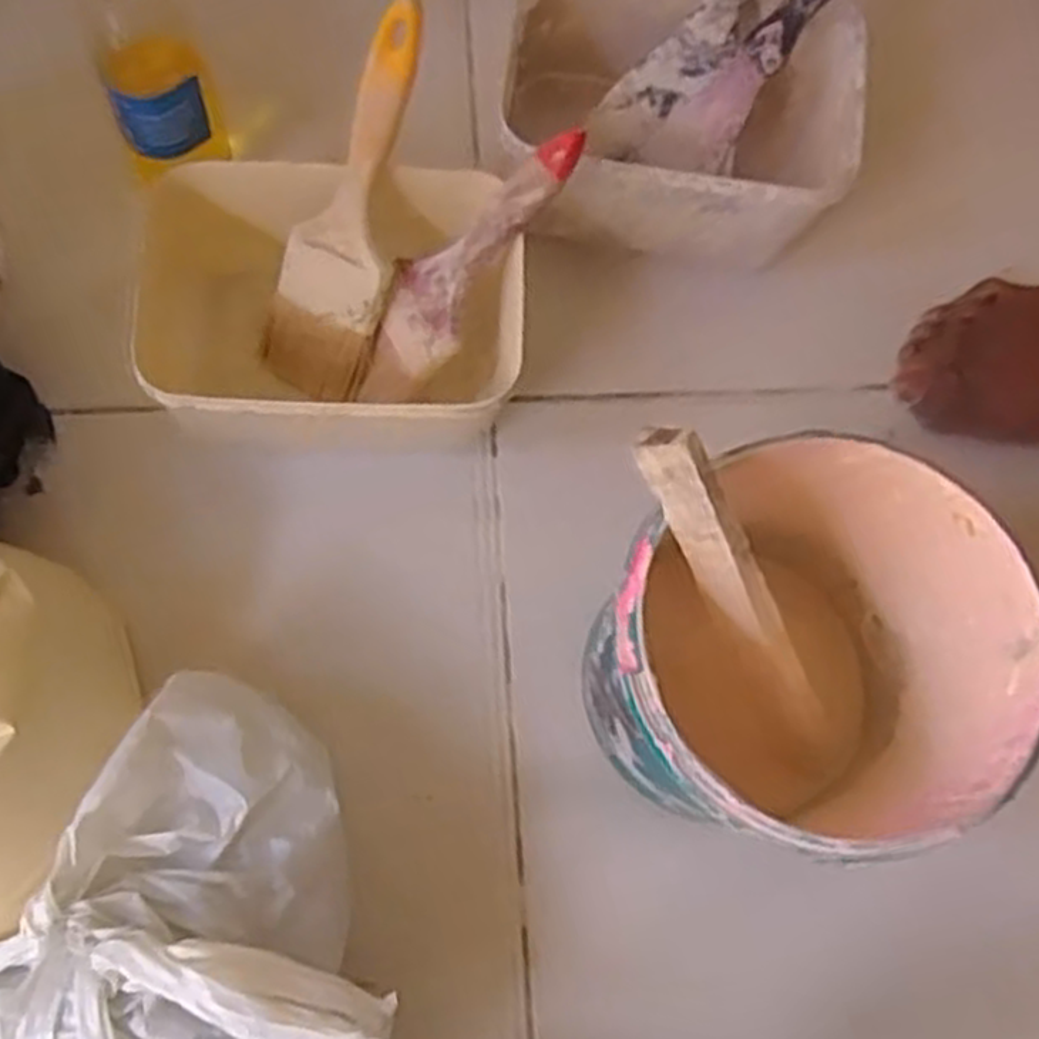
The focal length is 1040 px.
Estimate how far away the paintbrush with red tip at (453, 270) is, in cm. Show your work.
Edge pixels: (560, 134), (385, 403)
Physical span ≈ 16.8 cm
Apparent span = √((560 - 385)² + (403 - 134)²) = 321 px
Distance from the camera = focal length · physical span / apparent span = 1040 · 16.8 / 321 = 54.4 cm
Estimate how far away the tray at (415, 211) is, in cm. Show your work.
Edge pixels: (136, 281), (527, 296)
Physical span ≈ 21.3 cm
Apparent span = √((527 - 136)² + (296 - 281)²) = 391 px
Distance from the camera = focal length · physical span / apparent span = 1040 · 21.3 / 391 = 56.7 cm
